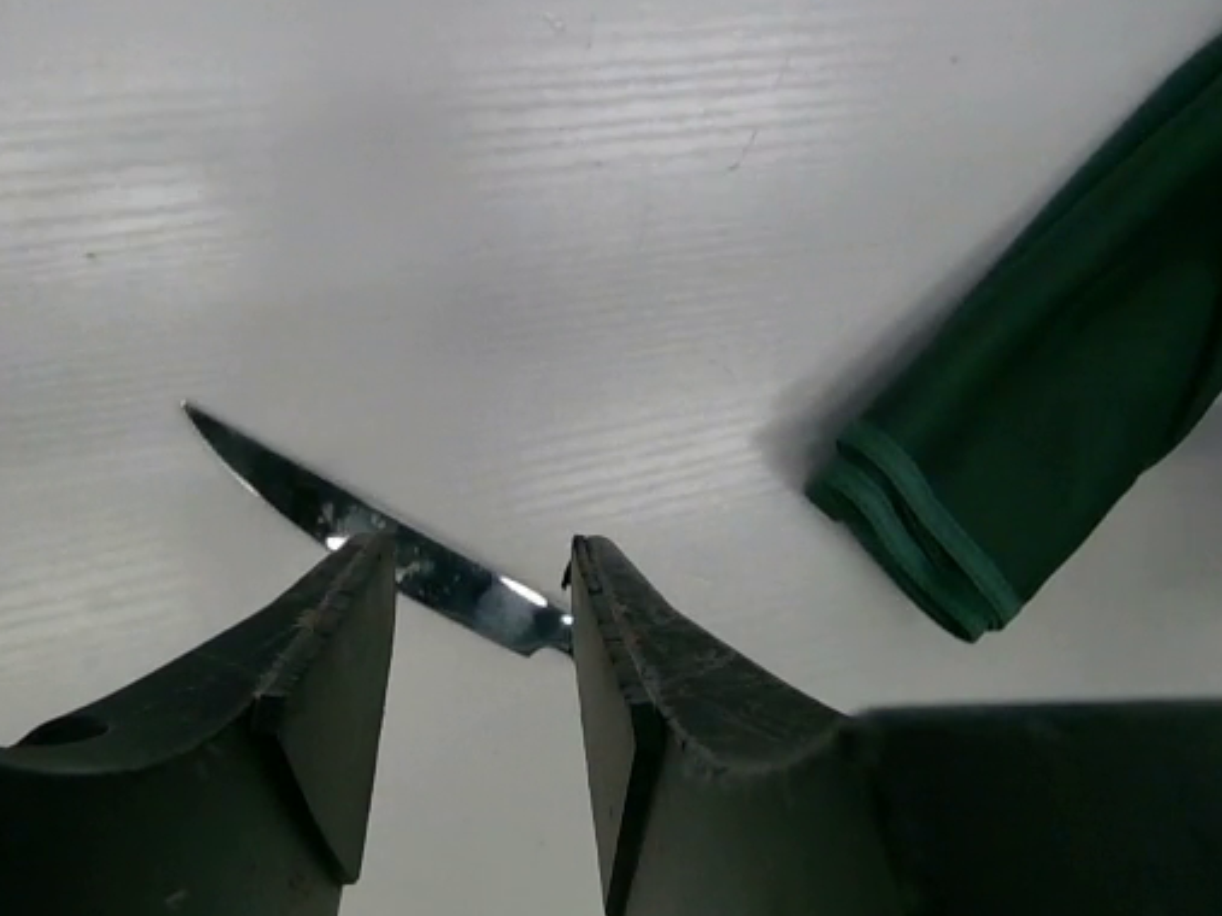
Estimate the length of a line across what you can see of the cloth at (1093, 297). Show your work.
Real span ≈ 7.5 cm
Opposite edges: (1024, 233), (1208, 403)
Apparent span = sqrt((1208 - 1024)^2 + (403 - 233)^2) = 251 px
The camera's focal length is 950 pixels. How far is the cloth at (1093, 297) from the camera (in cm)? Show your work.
Distance from the camera = focal length * real span / apparent span = 950 * 7.5 / 251 = 28.4 cm
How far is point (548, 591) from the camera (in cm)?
26.1
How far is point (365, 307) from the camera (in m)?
0.231
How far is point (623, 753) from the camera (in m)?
0.089
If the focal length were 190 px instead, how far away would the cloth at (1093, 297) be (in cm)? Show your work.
Distance from the camera = focal length * real span / apparent span = 190 * 7.5 / 251 = 5.7 cm
